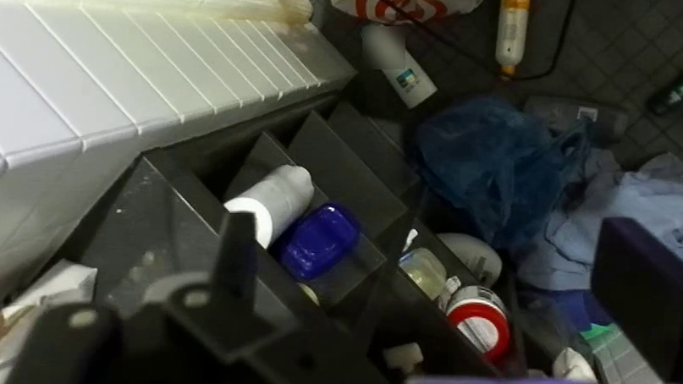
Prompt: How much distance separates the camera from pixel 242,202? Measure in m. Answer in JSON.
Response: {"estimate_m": 0.672}

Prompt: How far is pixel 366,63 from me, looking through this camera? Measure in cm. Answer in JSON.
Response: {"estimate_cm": 138.6}

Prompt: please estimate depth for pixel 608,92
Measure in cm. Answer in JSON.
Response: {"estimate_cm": 125.7}

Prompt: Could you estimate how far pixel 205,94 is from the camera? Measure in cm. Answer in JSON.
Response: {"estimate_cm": 68.6}

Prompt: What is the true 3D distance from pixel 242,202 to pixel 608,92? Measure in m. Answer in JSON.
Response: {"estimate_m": 0.890}

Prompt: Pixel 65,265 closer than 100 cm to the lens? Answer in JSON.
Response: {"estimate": true}

